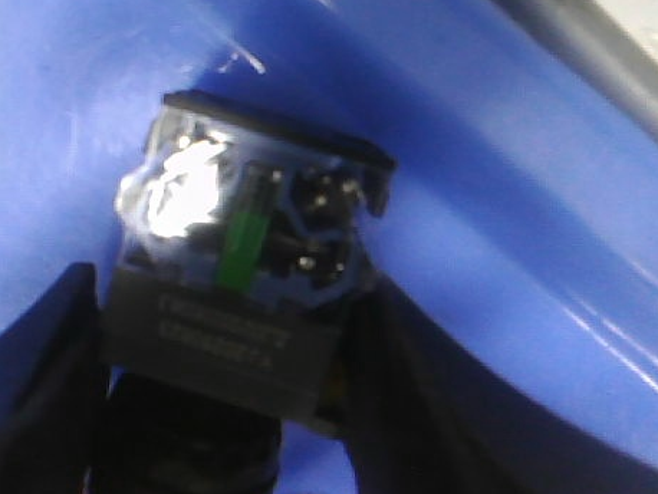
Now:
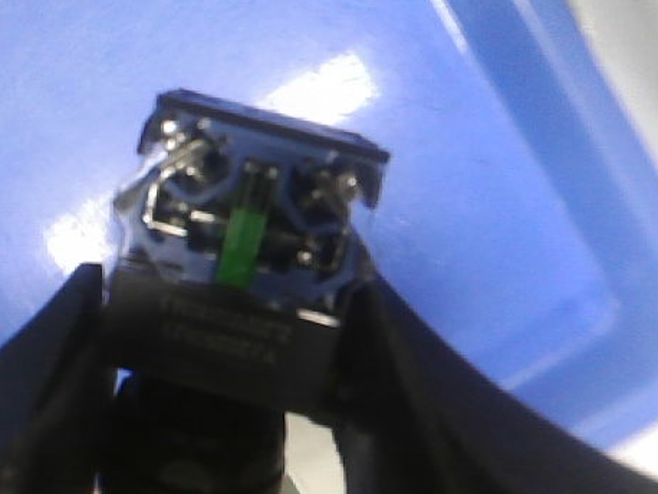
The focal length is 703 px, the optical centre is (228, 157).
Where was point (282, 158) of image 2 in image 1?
moved
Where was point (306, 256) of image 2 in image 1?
moved
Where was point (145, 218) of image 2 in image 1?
moved
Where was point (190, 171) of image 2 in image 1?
moved
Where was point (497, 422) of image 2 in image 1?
on the gripper
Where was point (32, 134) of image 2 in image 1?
out of view
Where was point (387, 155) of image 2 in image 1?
moved
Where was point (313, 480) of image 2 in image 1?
out of view
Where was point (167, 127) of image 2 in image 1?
moved
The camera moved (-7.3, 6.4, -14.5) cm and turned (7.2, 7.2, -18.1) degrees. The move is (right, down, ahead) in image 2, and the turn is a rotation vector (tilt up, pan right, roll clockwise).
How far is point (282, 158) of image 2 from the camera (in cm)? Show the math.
Match in image 1: it moved, so can't triangulate
Estimated depth ≈ 10.5 cm
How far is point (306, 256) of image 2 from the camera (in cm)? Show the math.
Match in image 1: it moved, so can't triangulate
Estimated depth ≈ 10.5 cm
